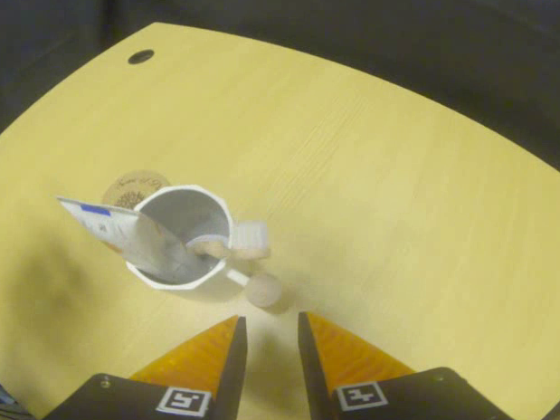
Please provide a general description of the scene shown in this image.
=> A white mug holding a packet and other items stands on a pale yellow wooden table, with a round brown coaster partly visible behind it. Two gripper fingers with orange sections extend into view from the bottom, and the area beyond the table is dark.
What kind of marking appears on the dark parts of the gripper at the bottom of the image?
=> Each dark part bears a square black-and-white marker pattern.
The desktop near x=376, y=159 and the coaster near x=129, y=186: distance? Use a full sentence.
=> The desktop near x=376, y=159 and the coaster near x=129, y=186 sit about 27.2 centimetres from each other.
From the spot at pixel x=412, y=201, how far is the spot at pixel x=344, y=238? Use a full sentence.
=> The vector from the spot at pixel x=412, y=201 to the spot at pixel x=344, y=238 has a length of 8.8 centimetres.
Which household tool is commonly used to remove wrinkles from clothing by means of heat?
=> A clothes iron
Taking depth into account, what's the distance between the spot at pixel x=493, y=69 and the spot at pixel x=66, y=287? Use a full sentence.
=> Taking depth into account, the spot at pixel x=493, y=69 and the spot at pixel x=66, y=287 are 63.9 centimetres apart.
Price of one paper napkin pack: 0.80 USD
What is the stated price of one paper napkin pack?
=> The stated price of one paper napkin pack is 0.80 USD.
